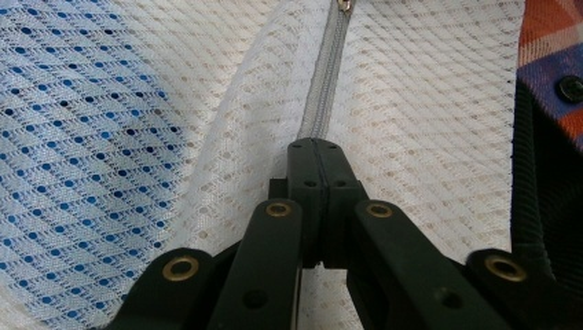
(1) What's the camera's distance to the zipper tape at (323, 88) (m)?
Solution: 0.118 meters.
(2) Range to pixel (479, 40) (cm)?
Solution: 13.7 centimeters.
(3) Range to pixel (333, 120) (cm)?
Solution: 11.1 centimeters.
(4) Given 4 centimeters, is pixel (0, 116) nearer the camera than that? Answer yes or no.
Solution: No.
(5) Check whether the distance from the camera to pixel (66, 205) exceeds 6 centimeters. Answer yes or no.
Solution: Yes.
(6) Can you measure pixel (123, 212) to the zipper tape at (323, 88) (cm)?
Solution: 8.3 centimeters.
